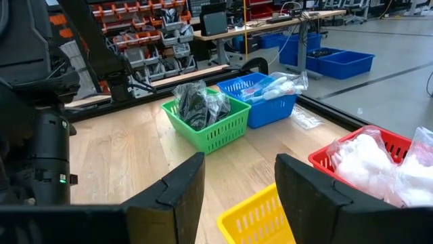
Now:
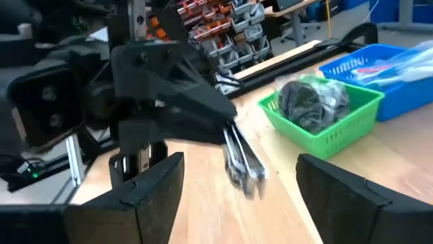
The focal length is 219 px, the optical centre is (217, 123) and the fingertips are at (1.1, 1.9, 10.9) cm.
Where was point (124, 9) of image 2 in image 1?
out of view
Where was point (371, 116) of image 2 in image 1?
[243, 122]
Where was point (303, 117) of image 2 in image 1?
[193, 118]
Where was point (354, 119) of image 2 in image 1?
[229, 122]
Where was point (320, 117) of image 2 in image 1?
[205, 119]
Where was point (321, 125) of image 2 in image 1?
[205, 125]
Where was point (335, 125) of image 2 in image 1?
[213, 125]
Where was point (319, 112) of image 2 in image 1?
[205, 115]
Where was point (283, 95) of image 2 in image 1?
[181, 100]
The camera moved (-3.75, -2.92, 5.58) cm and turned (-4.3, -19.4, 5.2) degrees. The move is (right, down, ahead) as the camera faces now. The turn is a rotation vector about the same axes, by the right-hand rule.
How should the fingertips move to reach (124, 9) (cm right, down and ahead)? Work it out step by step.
Match in image 1: out of view, so can't triangulate
Estimated depth ≈ 13.4 cm
Right of the camera = (x - centre x) * depth / focal length = (124 - 217) * 13.4 / 219 = -5.7 cm
Down from the camera = (y - centre y) * depth / focal length = (9 - 123) * 13.4 / 219 = -7.0 cm
From the fingertips = (right, down, depth) - fingertips = (-5.7, -7.0, 13.4) - (1.1, 1.9, 10.9) = (-6.8, -8.9, 2.5) cm
Is that point where the fingertips would close? no
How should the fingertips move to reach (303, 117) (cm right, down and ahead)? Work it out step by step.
Match in image 1: (193, 118)
Lens distortion: small
Corrected for the turn = (193, 118) rotated by (4.3, 19.4, -5.2) degrees = (267, 100)
Shift in x = 267 - 303 = -36 px
Pixels from centre = 267 - 217 = 50 px
Depth = (focal length * move right - pixels from centre * move ahead) / shift = (219 * (-3.75) - 50 * 5.58) / (-36) = (-821.25 - 279) / (-36) = -1100.25 / (-36) = 30.6 cm
Right of the camera = (x - centre x) * depth / focal length = (303 - 217) * 30.6 / 219 = 12.0 cm
Down from the camera = (y - centre y) * depth / focal length = (117 - 123) * 30.6 / 219 = -0.8 cm
From the fingertips = (right, down, depth) - fingertips = (12.0, -0.8, 30.6) - (1.1, 1.9, 10.9) = (10.9, -2.7, 19.7) cm
Is that point where the fingertips would close? no
